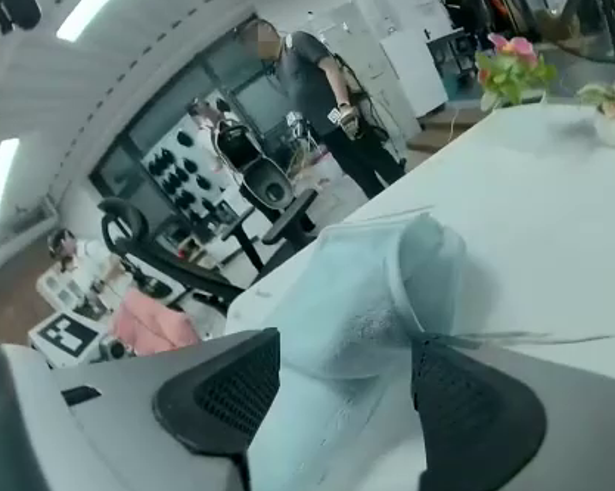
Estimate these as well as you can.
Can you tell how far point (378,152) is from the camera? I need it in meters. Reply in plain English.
Approximately 1.33 m.
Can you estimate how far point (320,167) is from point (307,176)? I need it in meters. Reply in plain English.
Roughly 0.20 m.
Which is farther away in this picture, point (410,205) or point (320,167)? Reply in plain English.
Point (320,167) is further.
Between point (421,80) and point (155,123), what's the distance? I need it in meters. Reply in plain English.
3.62 m
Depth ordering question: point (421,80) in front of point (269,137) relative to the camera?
yes
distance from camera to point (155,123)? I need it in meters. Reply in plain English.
It's roughly 2.73 m from the lens.
